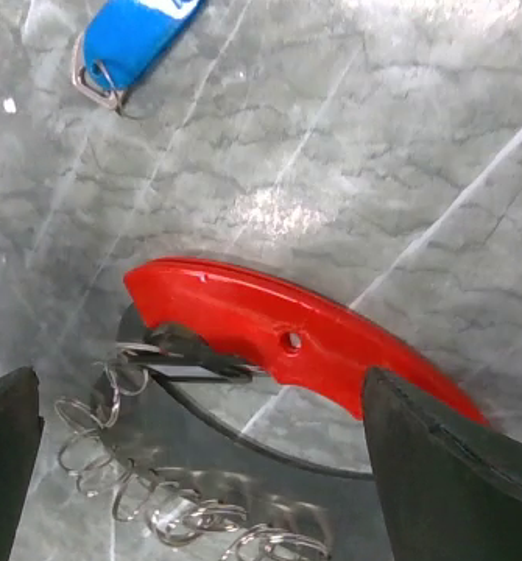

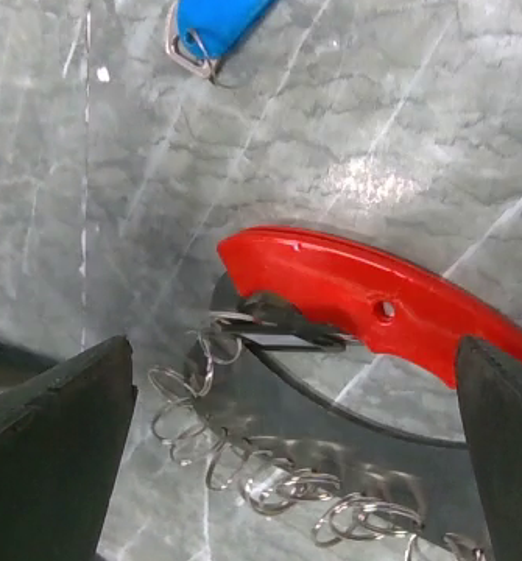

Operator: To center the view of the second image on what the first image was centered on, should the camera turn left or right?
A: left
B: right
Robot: B: right
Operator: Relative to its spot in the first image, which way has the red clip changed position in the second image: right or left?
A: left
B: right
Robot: B: right
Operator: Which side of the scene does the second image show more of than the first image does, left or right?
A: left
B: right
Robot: A: left
